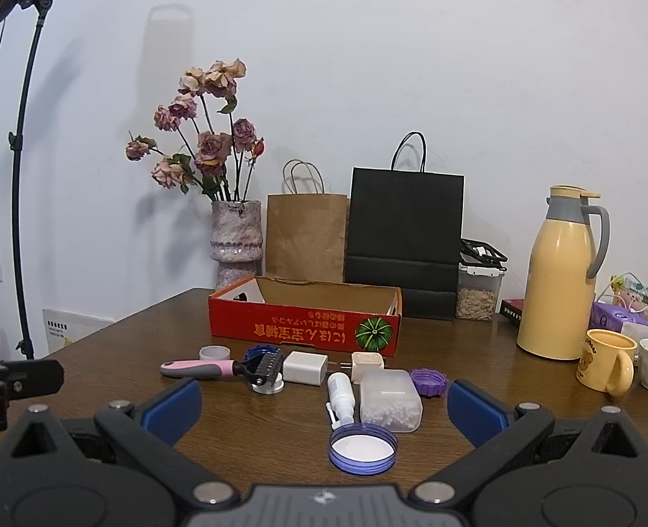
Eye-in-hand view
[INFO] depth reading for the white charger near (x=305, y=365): 477 mm
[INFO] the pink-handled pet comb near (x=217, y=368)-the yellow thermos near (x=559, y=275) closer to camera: the pink-handled pet comb
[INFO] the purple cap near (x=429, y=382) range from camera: 454 mm
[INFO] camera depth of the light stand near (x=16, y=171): 736 mm
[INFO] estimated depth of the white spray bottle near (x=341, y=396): 402 mm
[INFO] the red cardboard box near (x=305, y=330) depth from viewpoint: 606 mm
